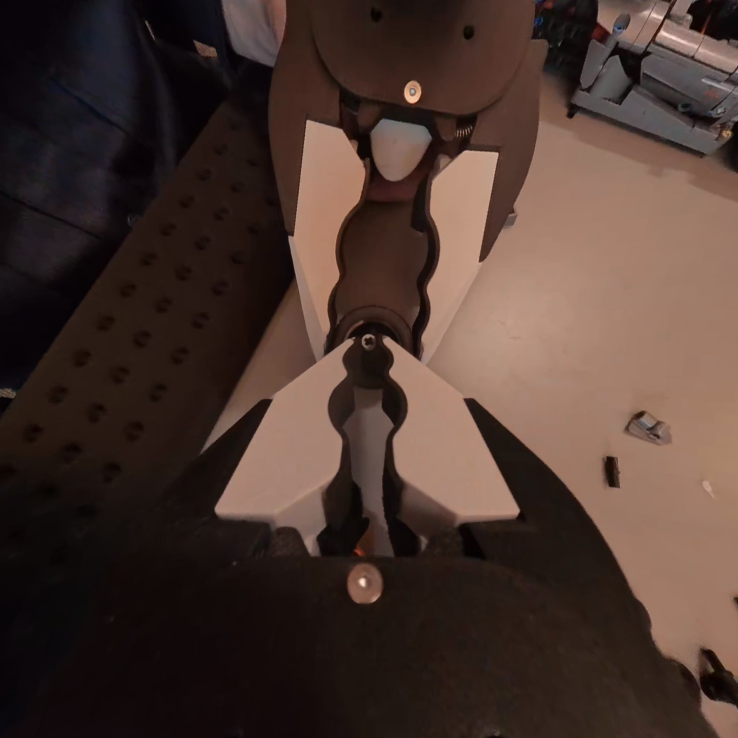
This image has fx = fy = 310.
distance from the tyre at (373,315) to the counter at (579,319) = 13.2 cm
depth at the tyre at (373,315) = 15.4 cm
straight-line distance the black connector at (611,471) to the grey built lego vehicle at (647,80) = 24.7 cm
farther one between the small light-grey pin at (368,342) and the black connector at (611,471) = The black connector
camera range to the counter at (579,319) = 19.0 cm
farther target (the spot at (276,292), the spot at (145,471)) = The spot at (276,292)
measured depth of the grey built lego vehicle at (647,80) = 19.8 cm
